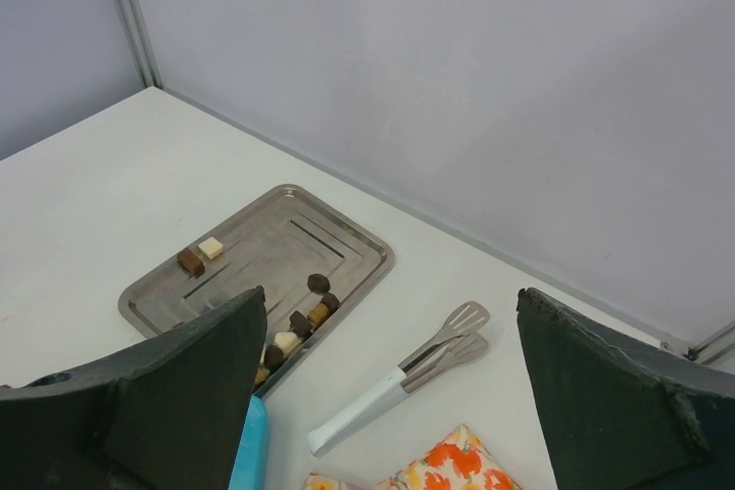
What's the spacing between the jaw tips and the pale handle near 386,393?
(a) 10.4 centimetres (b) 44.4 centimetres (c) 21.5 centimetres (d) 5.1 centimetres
(b)
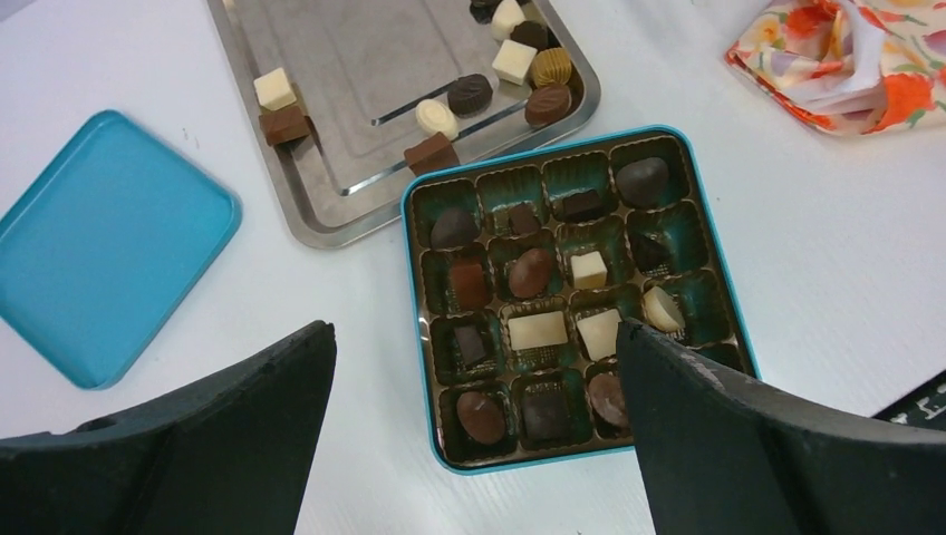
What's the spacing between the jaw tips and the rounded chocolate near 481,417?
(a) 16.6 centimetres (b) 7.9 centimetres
(a)
